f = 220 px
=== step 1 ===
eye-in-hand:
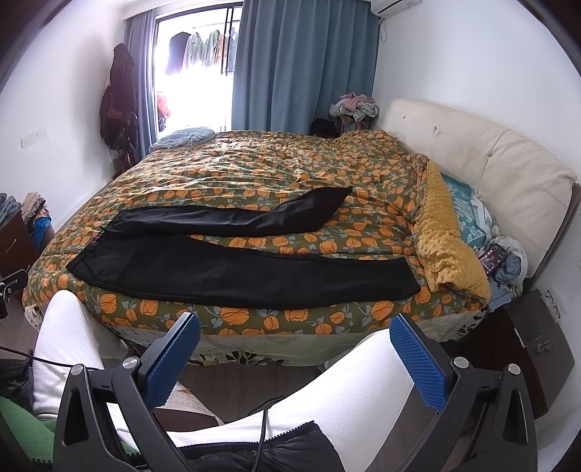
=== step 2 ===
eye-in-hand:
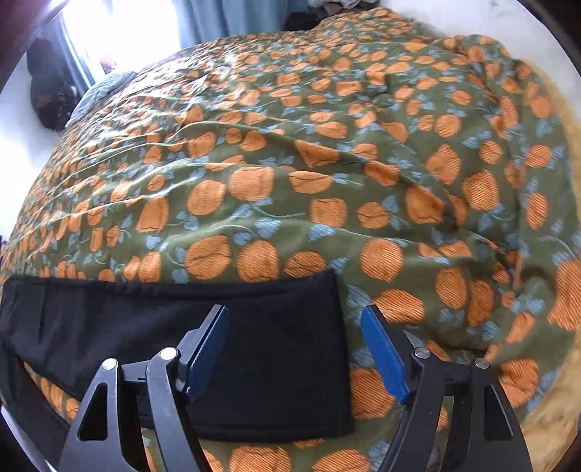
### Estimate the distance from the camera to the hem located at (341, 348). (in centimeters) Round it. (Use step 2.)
The camera sees the hem located at (341, 348) at a depth of 15 centimetres.

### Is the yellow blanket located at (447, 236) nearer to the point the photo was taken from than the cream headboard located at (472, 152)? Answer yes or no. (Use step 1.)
yes

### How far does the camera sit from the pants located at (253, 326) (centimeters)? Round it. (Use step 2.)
Judging by eye, the pants located at (253, 326) are 17 centimetres from the camera.

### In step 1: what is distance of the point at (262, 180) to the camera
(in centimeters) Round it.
Relative to the camera, the point at (262, 180) sits at a depth of 90 centimetres.

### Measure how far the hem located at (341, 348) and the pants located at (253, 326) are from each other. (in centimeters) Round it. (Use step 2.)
Between the hem located at (341, 348) and the pants located at (253, 326), the distance is 7 centimetres.

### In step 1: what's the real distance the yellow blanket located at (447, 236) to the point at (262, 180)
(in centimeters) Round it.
The straight-line distance between the yellow blanket located at (447, 236) and the point at (262, 180) is 72 centimetres.

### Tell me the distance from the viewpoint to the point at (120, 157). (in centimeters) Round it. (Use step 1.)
The point at (120, 157) sits 200 centimetres from the camera.

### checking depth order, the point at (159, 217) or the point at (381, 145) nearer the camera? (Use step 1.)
The nearer to the camera, of the point at (159, 217) and the point at (381, 145), is the point at (159, 217).

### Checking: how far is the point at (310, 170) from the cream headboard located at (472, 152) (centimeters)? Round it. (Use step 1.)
From the point at (310, 170) to the cream headboard located at (472, 152) it is 82 centimetres.

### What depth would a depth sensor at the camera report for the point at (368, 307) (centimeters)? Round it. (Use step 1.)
Seen from the camera, the point at (368, 307) lies at a depth of 44 centimetres.

